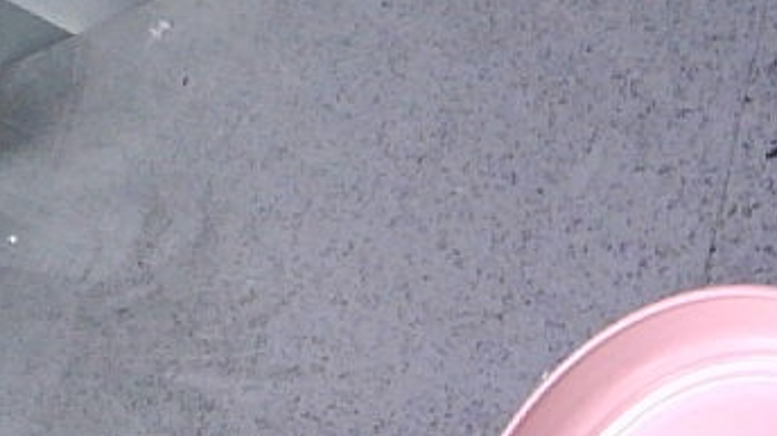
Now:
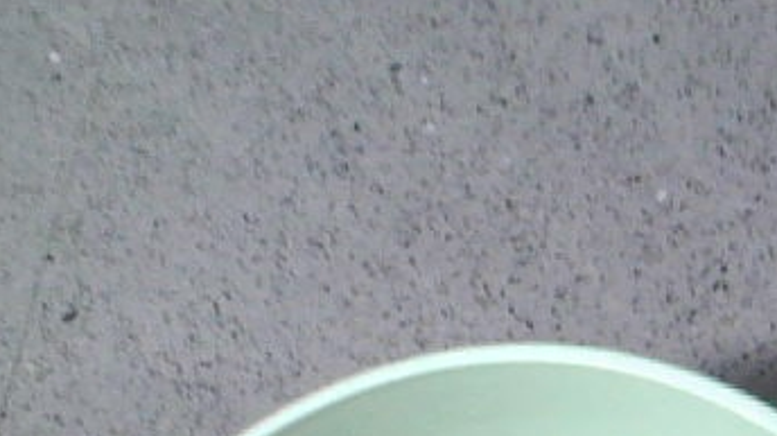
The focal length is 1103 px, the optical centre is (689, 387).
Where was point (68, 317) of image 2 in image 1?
[772, 153]
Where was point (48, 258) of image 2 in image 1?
[746, 100]
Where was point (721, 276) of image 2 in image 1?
out of view
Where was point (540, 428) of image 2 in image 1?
out of view
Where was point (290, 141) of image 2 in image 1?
out of view
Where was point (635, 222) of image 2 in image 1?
out of view
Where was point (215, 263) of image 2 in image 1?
out of view
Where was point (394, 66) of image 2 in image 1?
out of view
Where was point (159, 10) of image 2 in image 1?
out of view
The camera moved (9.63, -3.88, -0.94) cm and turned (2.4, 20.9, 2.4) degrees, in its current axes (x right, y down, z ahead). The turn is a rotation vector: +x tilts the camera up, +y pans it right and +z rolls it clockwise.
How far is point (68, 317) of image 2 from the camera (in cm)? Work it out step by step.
Same point in image 1: (772, 153)
Lens distortion: too large to triangulate
Estimated depth: about 37.4 cm
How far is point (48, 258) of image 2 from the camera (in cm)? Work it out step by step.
Same point in image 1: (746, 100)
Lens distortion: too large to triangulate
Estimated depth: about 38.8 cm
